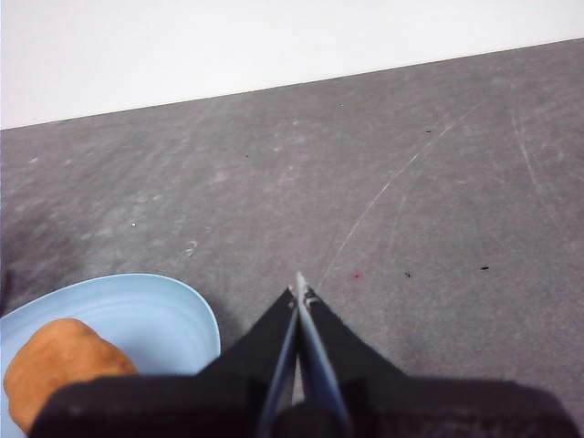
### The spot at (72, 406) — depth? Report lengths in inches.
2.0 inches

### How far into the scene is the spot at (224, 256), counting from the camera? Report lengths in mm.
355 millimeters

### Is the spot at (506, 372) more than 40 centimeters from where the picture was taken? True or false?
false

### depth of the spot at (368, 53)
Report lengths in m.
0.715 meters

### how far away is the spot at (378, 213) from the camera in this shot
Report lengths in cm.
36.7 centimeters

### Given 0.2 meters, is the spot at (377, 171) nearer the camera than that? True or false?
false

